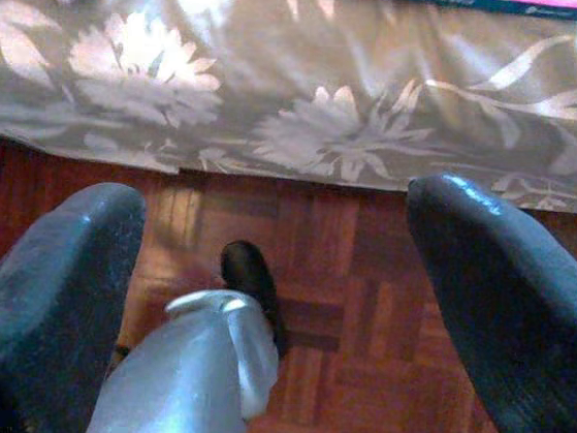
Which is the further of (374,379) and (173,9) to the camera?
(374,379)

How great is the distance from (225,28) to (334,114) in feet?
0.355

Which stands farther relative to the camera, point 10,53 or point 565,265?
point 10,53

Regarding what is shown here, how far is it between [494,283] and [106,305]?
2.73 inches

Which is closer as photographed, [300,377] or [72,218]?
[72,218]

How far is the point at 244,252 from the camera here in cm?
64.2

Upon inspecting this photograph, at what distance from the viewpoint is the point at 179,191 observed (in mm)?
684

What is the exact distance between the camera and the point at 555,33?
24.2 centimetres

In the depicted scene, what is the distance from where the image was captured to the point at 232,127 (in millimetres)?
365

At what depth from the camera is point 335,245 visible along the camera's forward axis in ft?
2.260

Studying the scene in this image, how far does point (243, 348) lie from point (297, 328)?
394mm

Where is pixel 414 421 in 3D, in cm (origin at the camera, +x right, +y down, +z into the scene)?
(21.3, 34.5, 68.5)

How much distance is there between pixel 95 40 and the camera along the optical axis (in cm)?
26.8

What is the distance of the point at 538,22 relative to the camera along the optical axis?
0.238m

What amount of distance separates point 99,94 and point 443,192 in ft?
1.034

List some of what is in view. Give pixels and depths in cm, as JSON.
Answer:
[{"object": "flowered sheet", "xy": [309, 104], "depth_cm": 31.2}]

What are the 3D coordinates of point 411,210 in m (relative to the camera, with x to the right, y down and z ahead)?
(0.030, -0.002, 0.101)

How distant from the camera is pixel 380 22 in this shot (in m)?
0.232
